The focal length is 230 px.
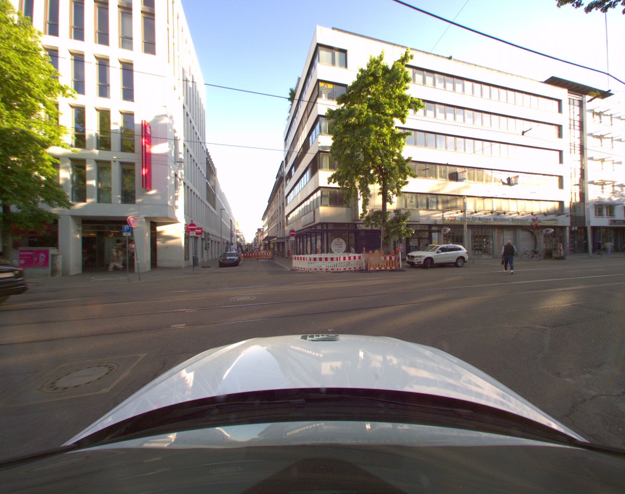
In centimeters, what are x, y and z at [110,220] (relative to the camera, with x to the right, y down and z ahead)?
(-1577, -191, 1785)

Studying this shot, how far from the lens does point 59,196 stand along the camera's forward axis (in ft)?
43.1

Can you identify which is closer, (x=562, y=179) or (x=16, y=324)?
(x=16, y=324)

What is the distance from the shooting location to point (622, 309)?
5422mm

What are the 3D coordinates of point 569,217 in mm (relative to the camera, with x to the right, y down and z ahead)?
(30962, -3407, 28680)

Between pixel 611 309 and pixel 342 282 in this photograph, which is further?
pixel 342 282

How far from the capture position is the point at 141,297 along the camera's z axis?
7842 mm

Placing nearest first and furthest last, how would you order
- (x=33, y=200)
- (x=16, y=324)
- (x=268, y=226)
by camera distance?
(x=16, y=324) < (x=33, y=200) < (x=268, y=226)

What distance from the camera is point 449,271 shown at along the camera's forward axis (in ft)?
44.8

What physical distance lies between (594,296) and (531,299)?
1.86m

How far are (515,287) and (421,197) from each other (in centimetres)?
1688

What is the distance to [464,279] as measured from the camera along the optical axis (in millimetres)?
10399

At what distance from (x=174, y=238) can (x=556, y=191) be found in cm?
4209

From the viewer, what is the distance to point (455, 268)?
15860mm

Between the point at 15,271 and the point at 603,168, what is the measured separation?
53563 millimetres

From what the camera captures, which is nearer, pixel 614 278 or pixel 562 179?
pixel 614 278

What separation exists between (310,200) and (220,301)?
17660 millimetres

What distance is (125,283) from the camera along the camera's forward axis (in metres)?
12.2

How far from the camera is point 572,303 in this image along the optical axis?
587cm

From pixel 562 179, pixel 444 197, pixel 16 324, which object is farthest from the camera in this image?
pixel 562 179

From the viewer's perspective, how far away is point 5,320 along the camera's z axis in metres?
5.53

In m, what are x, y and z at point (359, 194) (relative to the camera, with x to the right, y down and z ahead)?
(3.10, -3.67, 16.91)

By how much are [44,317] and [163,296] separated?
269 centimetres
